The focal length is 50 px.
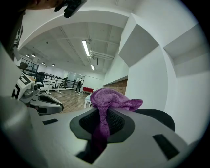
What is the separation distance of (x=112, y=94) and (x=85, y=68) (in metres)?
4.910

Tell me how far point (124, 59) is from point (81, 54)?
3.787 m

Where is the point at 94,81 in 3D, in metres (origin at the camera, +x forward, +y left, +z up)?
(4.654, 0.893, 0.066)

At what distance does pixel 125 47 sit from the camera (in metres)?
0.391

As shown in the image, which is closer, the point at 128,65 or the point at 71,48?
the point at 128,65

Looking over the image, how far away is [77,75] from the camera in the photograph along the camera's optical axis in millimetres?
4594

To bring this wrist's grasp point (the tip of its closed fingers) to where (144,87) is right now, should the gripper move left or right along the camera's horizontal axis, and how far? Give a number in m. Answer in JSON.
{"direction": "right", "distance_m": 0.273}

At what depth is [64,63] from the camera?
3.982 meters

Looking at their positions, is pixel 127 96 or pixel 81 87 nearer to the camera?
pixel 127 96

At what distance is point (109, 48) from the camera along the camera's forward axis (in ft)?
6.989

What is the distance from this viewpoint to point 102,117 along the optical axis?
9.5 cm

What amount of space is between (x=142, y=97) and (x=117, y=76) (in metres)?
0.929

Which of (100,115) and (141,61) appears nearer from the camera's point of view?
(100,115)

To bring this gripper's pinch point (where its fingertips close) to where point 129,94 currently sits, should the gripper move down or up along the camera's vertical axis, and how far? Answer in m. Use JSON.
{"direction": "down", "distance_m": 0.067}

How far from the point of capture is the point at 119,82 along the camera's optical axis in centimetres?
122.8

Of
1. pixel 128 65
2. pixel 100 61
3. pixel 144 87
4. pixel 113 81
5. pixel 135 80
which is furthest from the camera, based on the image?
pixel 100 61

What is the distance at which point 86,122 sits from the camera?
62mm

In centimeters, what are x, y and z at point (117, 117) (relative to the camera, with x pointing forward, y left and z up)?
(6.9, -2.3, -5.8)

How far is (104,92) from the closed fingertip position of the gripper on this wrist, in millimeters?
31

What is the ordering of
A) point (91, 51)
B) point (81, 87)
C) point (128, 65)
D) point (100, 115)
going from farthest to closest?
point (81, 87), point (91, 51), point (128, 65), point (100, 115)

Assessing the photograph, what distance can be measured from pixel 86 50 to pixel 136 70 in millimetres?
2669

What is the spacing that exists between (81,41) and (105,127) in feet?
10.486

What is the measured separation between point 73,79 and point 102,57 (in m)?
3.736

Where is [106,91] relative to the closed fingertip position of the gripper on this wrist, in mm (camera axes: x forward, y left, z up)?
(10, -14, 30)

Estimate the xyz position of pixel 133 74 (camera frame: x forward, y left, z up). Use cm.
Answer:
(43.1, -29.1, 7.4)

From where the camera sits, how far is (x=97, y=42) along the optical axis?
204.2 cm

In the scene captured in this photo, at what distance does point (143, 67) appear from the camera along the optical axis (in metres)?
0.303
